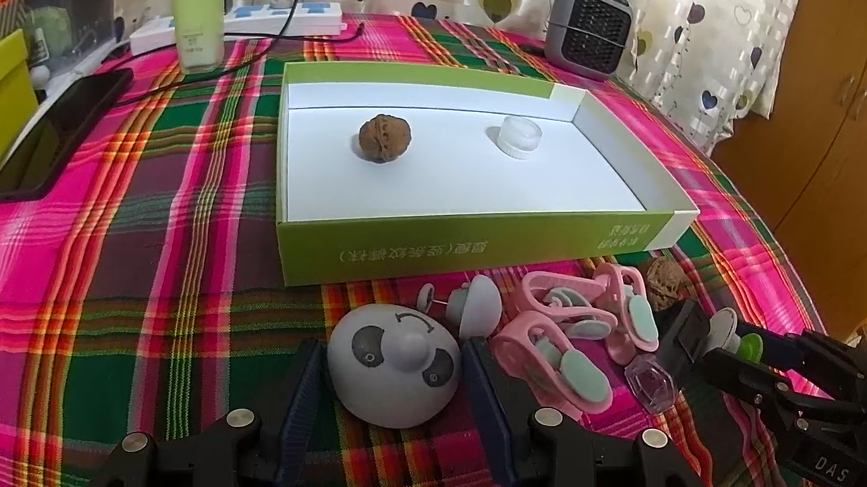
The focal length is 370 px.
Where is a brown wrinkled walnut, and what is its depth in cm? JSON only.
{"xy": [384, 136], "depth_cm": 18.6}
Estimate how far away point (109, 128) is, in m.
0.199
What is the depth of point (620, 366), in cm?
13.7
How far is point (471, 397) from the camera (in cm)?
10.0
